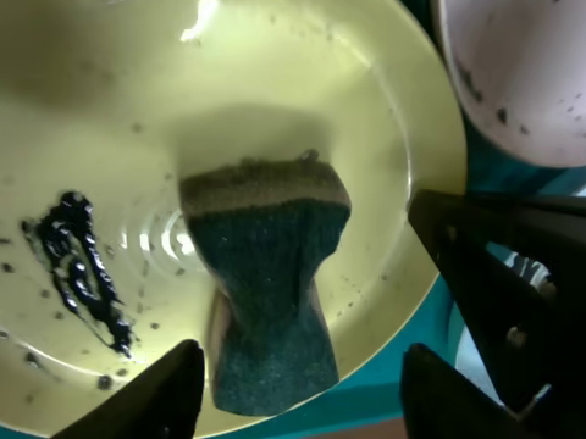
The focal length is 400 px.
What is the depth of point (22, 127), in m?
0.108
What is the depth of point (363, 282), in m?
0.181
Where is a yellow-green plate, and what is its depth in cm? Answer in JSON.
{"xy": [21, 110], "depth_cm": 10.6}
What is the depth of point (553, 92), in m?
0.161
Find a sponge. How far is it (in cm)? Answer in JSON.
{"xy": [271, 281], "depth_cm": 12.4}
